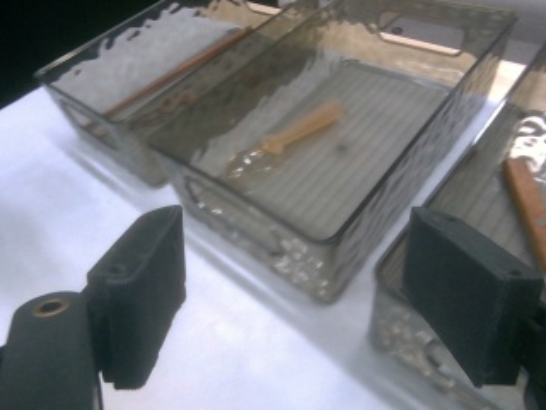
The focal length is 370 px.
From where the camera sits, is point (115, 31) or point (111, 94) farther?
point (111, 94)

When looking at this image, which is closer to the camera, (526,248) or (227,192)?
(227,192)

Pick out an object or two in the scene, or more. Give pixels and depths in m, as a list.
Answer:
- knife handles (536, 214): 0.249 m

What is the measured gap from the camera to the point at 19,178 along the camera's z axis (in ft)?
1.21

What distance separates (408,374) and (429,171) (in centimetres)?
15.1

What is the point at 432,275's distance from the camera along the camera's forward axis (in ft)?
0.29

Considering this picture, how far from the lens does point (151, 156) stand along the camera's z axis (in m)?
0.31

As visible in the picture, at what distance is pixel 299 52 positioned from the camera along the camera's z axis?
1.136ft

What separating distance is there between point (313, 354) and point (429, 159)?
15.8 centimetres

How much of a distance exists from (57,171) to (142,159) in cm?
12.5

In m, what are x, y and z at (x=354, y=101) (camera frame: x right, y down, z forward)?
(0.080, -0.102, 0.368)

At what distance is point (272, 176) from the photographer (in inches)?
12.58

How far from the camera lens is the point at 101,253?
0.29 m

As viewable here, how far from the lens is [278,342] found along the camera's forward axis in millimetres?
232

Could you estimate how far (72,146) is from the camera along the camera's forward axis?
1.279 feet

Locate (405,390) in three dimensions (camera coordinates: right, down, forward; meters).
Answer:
(0.073, 0.103, 0.207)

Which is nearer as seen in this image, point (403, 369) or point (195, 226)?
point (403, 369)

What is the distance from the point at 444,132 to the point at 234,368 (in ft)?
0.71
